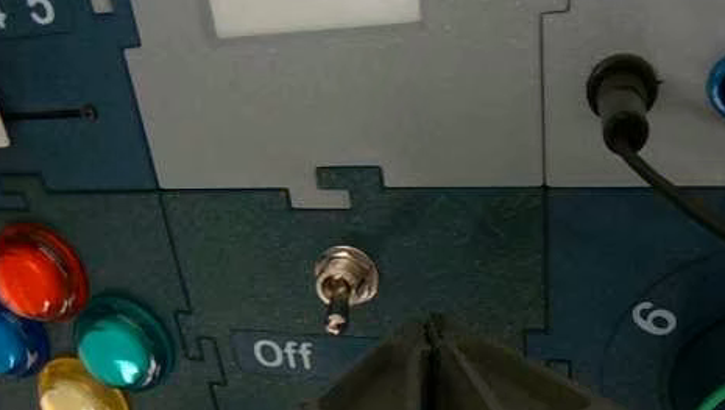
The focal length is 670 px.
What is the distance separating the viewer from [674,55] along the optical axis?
0.128 m

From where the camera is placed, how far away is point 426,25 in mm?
141

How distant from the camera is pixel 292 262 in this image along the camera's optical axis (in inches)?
6.93

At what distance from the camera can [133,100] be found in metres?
0.171

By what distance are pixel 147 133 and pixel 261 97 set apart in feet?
0.114

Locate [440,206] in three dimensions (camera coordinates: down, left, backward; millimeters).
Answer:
(0, -19, -156)

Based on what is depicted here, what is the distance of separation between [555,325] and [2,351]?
170 millimetres

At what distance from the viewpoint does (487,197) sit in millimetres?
152

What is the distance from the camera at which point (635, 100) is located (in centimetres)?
11.2

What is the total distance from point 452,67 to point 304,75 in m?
0.035

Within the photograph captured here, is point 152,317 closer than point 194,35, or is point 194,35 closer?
point 194,35

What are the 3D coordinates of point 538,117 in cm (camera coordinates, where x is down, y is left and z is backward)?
(-1.9, -3.8, -14.1)

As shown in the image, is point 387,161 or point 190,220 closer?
point 387,161

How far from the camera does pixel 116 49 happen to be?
0.545 ft

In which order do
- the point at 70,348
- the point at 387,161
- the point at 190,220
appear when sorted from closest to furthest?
the point at 387,161 < the point at 190,220 < the point at 70,348

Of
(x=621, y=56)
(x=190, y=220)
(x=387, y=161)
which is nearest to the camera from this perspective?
(x=621, y=56)

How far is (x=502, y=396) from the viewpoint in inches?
3.69

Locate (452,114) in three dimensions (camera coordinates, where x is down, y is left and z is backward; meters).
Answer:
(-0.020, -0.020, -0.147)

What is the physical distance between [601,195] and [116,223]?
129mm

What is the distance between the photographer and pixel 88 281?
0.658ft

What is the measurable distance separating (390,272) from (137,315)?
81 millimetres

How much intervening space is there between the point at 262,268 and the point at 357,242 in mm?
29

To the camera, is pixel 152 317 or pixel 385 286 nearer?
pixel 385 286
